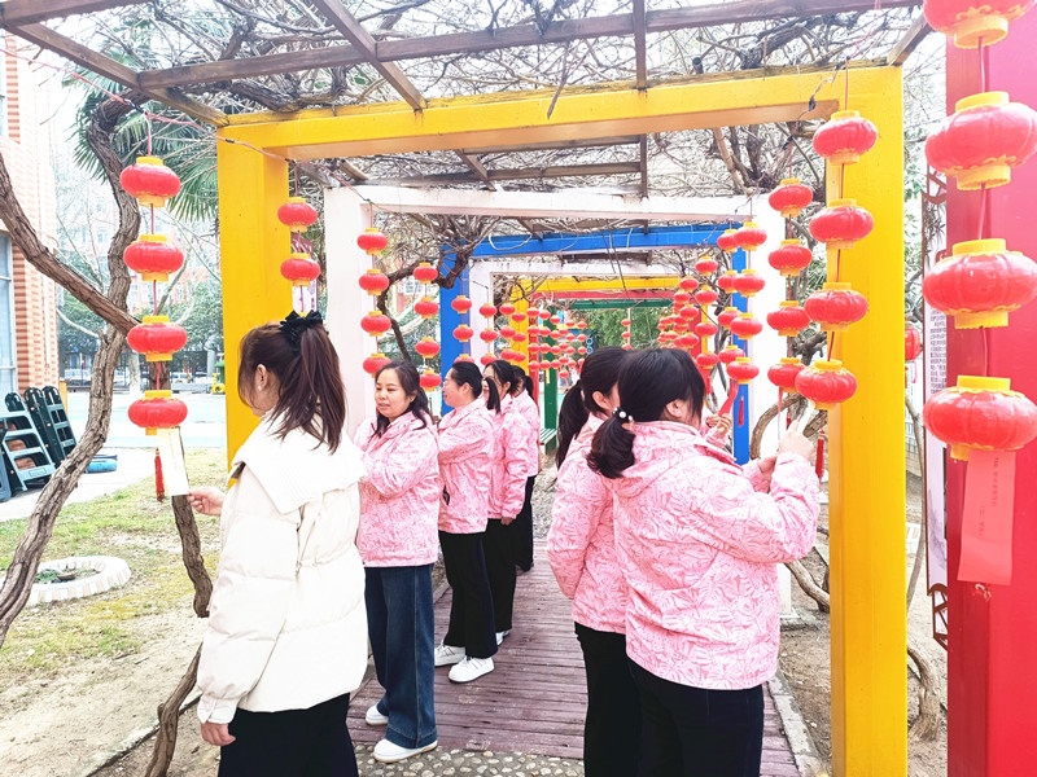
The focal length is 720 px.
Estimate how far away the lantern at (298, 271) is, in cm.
312.0
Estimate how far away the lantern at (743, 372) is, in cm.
397.0
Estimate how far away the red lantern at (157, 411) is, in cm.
234.0
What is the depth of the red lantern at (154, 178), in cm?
220.0
